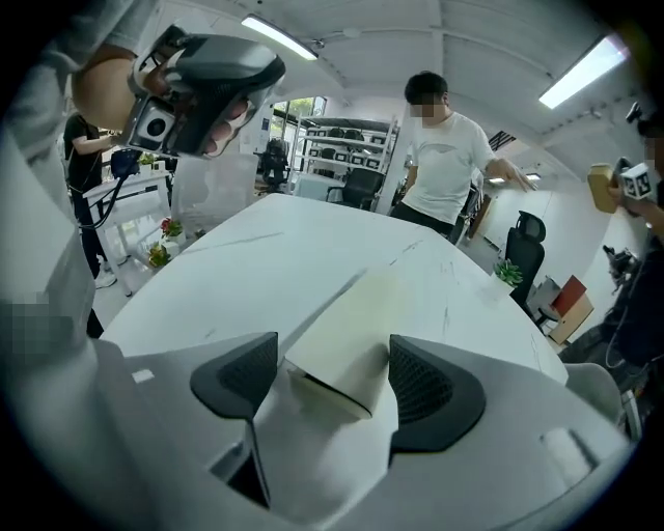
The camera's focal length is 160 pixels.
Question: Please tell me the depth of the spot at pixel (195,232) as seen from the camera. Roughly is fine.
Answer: 67 centimeters

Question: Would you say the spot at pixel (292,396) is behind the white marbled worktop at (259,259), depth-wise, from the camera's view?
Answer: no

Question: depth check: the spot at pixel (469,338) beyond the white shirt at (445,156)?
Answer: no

